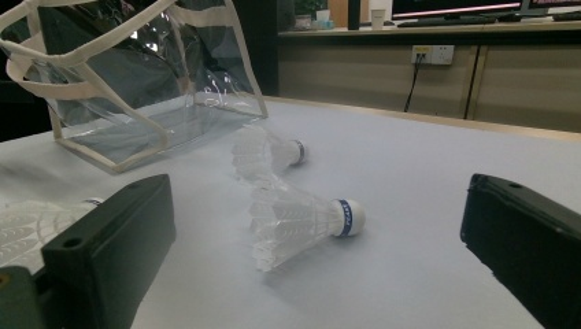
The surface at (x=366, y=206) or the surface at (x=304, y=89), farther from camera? surface at (x=304, y=89)
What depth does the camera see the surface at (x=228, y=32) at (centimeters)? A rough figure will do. 41
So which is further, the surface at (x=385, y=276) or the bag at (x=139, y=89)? bag at (x=139, y=89)
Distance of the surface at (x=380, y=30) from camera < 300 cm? yes
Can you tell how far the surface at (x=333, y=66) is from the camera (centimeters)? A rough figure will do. 163
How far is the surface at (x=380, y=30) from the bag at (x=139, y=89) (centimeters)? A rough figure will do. 134
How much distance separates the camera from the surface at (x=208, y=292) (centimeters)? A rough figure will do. 18
